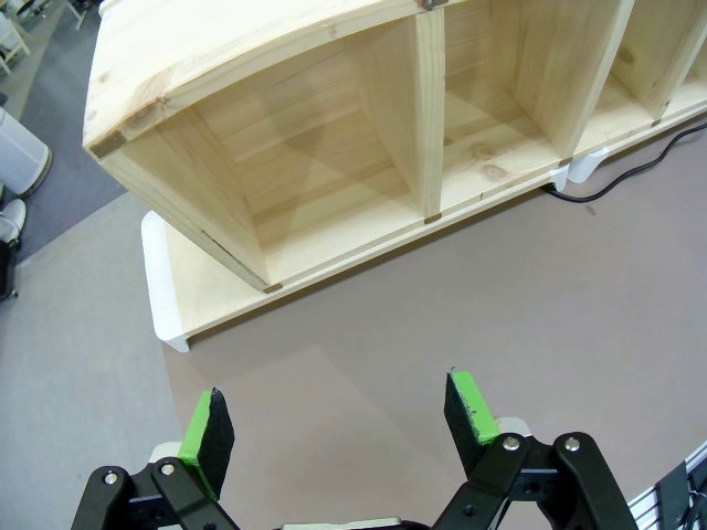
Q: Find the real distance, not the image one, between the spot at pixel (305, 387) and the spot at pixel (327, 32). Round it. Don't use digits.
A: thirty-eight centimetres
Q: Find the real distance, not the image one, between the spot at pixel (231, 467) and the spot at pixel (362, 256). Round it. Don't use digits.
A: thirty-one centimetres
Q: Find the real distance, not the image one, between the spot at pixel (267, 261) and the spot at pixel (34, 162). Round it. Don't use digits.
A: one hundred fifty-five centimetres
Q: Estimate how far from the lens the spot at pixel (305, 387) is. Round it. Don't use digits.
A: forty-six centimetres
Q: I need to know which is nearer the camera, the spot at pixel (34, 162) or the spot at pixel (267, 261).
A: the spot at pixel (267, 261)
